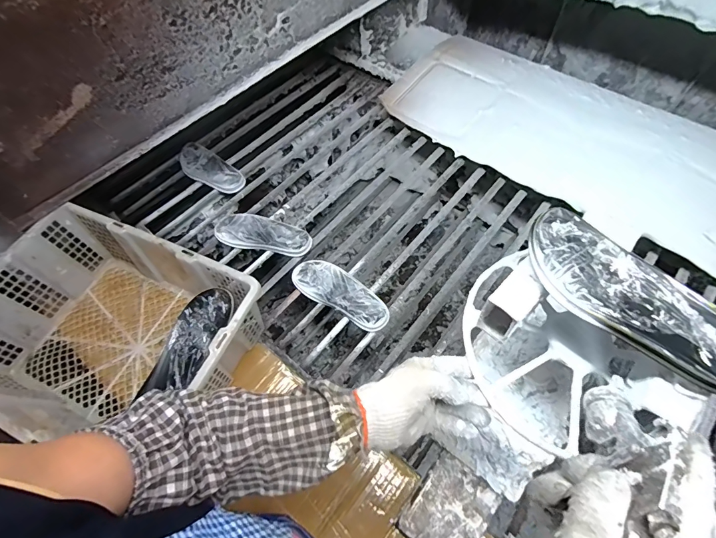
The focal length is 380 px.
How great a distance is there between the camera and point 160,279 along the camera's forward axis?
0.845m

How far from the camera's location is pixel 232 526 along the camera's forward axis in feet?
1.152

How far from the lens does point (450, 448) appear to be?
62.8cm

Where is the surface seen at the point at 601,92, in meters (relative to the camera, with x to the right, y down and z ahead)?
(0.708, -0.513, 1.114)

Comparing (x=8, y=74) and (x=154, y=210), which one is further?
(x=154, y=210)

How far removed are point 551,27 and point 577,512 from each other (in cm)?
177.7

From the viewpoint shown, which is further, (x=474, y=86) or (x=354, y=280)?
(x=474, y=86)

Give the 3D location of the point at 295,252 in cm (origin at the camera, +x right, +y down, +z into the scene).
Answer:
(-14.9, -3.9, 91.9)

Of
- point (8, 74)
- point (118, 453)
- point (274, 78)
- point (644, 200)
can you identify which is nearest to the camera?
point (118, 453)

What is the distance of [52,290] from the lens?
0.796 metres

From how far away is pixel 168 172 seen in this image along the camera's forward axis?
1.102 metres

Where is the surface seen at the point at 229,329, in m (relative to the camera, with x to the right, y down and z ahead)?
(-0.202, 0.095, 0.603)

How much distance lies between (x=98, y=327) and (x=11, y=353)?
0.509 ft

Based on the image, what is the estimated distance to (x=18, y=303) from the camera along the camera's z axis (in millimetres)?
745

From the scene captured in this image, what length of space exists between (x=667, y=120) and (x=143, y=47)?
1.314 meters

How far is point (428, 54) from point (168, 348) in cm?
115.5

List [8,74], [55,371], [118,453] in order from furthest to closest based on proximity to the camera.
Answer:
[55,371], [8,74], [118,453]

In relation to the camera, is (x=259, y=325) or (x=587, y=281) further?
(x=259, y=325)

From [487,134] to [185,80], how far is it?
2.522ft

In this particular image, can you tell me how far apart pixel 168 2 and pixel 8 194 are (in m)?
0.475

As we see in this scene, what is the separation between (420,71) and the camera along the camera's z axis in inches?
47.53

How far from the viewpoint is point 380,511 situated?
1.998 feet

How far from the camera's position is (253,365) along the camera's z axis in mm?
742
